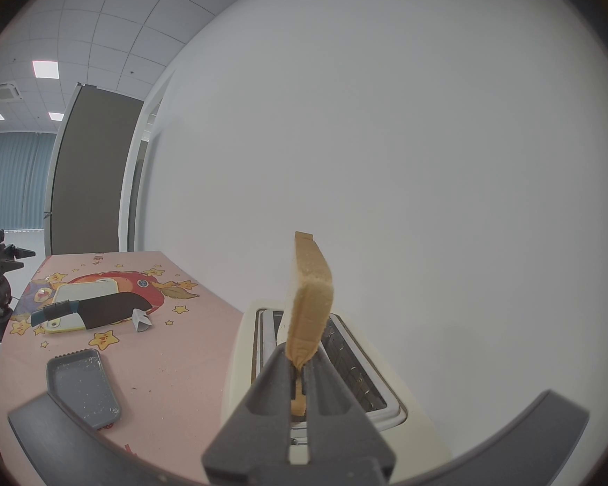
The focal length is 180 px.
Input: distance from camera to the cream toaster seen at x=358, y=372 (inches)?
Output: around 4.8 inches
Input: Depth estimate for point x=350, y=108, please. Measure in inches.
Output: around 12.0 inches
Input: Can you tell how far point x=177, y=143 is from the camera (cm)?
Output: around 73.8 centimeters
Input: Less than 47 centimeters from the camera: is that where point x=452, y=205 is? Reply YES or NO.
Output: YES
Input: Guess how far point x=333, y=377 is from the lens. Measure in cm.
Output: around 6.0 centimeters
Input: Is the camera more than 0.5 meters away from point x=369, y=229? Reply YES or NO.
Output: NO
